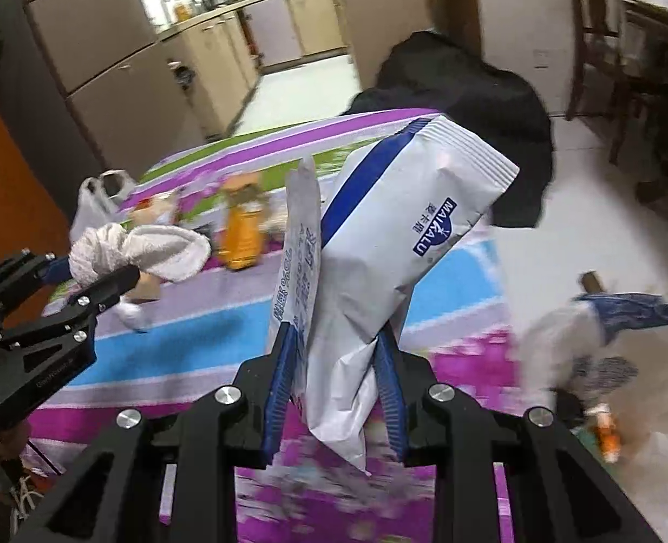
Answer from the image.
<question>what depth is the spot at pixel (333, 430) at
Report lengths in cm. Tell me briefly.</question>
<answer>Close to 11.3 centimetres.</answer>
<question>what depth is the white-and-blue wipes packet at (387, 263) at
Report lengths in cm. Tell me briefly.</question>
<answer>Close to 10.5 centimetres.</answer>
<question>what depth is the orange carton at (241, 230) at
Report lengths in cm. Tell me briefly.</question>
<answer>Close to 33.0 centimetres.</answer>
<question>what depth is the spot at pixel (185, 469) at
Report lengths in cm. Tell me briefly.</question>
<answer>Close to 5.2 centimetres.</answer>
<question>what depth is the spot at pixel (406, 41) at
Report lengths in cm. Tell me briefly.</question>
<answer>Close to 118.1 centimetres.</answer>
